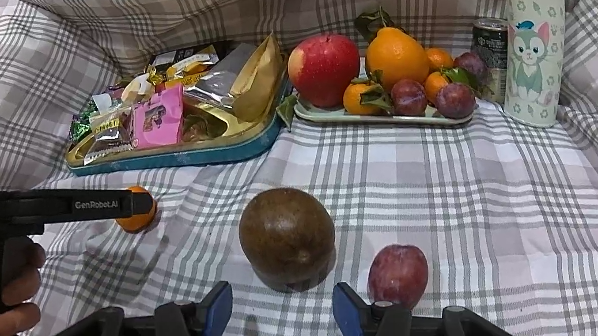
0.08 m of clearance, enough for the dark brown round fruit at (286, 231)? (Y/N)
Y
Depth reading at the large orange at (394, 53)?
0.292 m
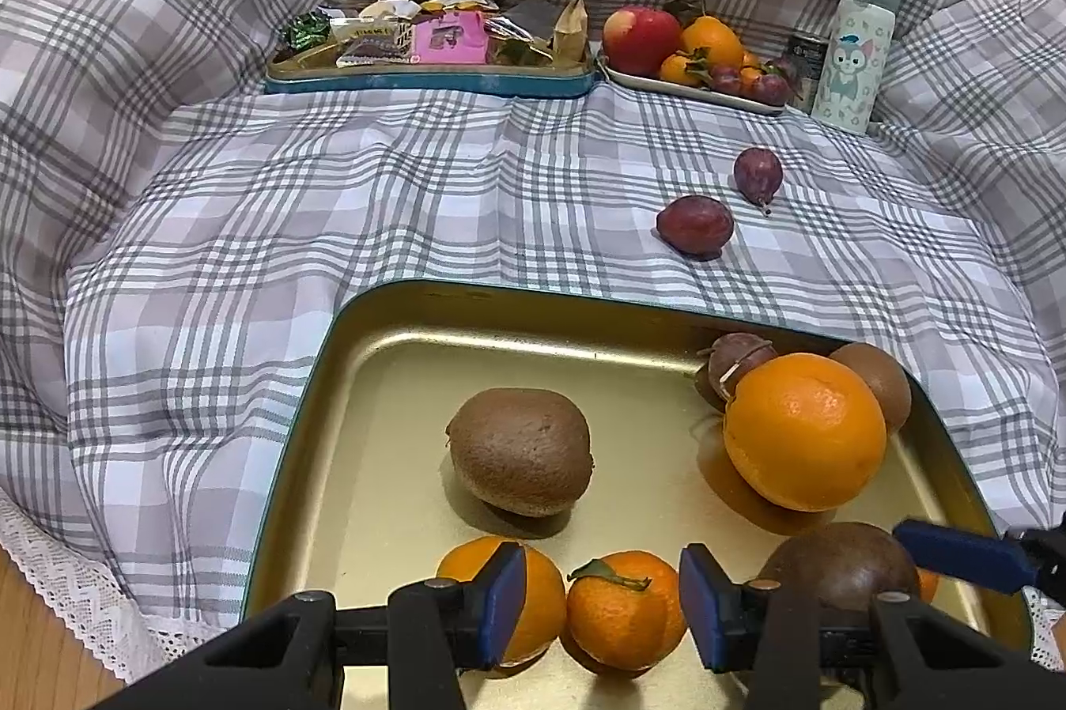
0.02 m of clearance, enough for the kiwi at (517, 444)? (Y/N)
N
Depth reading at the kiwi at (517, 444)?
0.205 m
